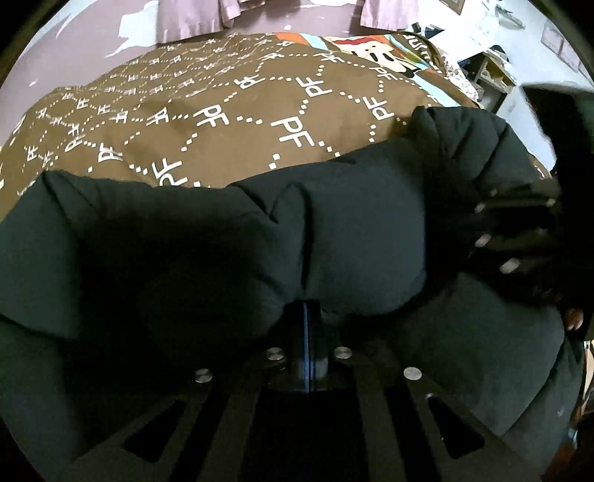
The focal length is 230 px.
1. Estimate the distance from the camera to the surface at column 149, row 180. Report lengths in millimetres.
134 millimeters
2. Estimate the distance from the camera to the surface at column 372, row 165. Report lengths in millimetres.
120 millimeters
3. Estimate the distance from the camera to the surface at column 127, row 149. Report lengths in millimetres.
136 millimeters
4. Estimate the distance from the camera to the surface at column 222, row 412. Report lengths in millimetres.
53 millimeters
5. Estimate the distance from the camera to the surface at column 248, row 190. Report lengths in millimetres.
101 millimeters
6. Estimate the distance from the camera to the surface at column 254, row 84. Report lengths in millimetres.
174 millimeters
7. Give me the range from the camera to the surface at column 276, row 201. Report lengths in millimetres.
100 millimeters
